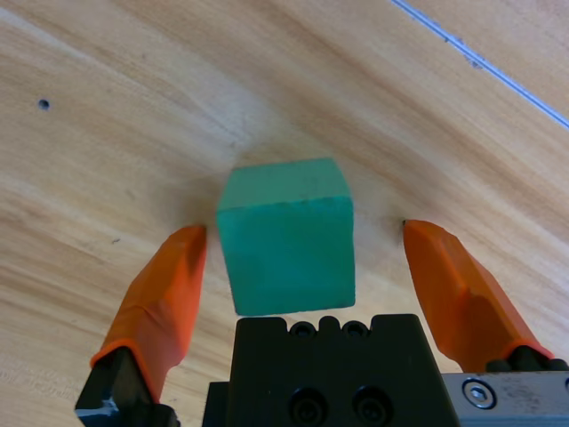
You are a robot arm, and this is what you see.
1. Would you mind estimating how wide the green cube at [286, 235] is?
Roughly 39 millimeters.
2. how far away is the green cube at [286, 235] from the camera in this shot
Roughly 104 millimeters.
